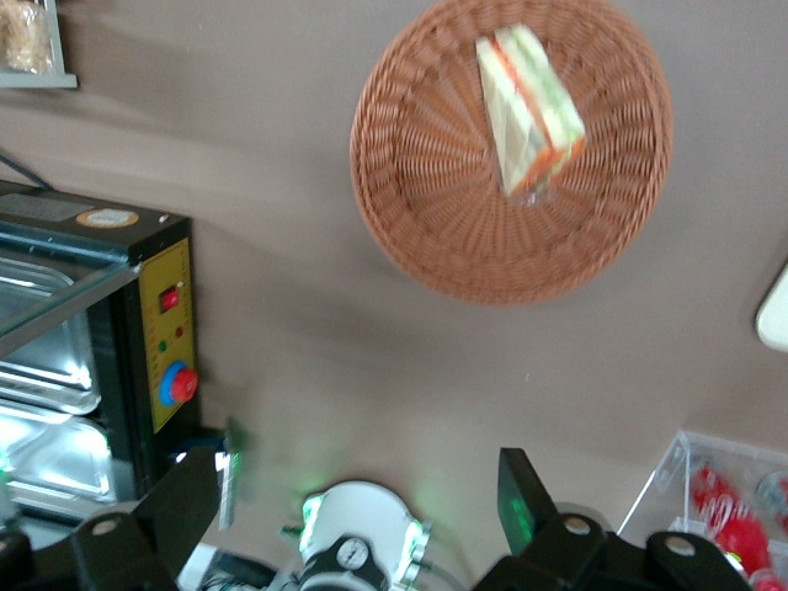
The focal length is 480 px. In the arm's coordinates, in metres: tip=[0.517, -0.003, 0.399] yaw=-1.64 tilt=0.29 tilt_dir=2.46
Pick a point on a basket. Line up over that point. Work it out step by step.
Basket: at (436, 209)
Where the gripper would land: (444, 210)
Offset right in the image: about -0.009 m
Offset up in the image: about 0.000 m
Image right, in the arm's axes = (cos(yaw), sin(yaw)) = (cos(-1.64), sin(-1.64)) = (-0.069, -0.998)
Image up, in the arm's axes = (-sin(yaw), cos(yaw)) = (0.998, -0.069)
Move = offset right * image right + offset up * image up = -0.009 * (-0.069, -0.998) + 0.000 * (0.998, -0.069) = (0.001, 0.009) m
Goal = tip + move = (0.517, -0.003) + (0.001, 0.009) = (0.518, 0.006) m
Length of the move = sqrt(0.001^2 + 0.009^2) = 0.009 m
Lined up to begin with (within 0.02 m)? 0.009 < 0.02, so yes
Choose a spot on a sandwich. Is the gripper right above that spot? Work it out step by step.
Sandwich: at (537, 126)
Where the gripper would land: (444, 210)
Offset right in the image: about 0.078 m
Offset up in the image: about 0.091 m
Image right, in the arm's axes = (cos(yaw), sin(yaw)) = (cos(-1.64), sin(-1.64)) = (-0.069, -0.998)
Image up, in the arm's axes = (-sin(yaw), cos(yaw)) = (0.998, -0.069)
Move = offset right * image right + offset up * image up = 0.078 * (-0.069, -0.998) + 0.091 * (0.998, -0.069) = (0.085, -0.084) m
Goal = tip + move = (0.517, -0.003) + (0.085, -0.084) = (0.602, -0.087) m
Length of the move = sqrt(0.085^2 + (-0.084)^2) = 0.120 m
Lined up (within 0.02 m)? 0.120 >= 0.02, so no
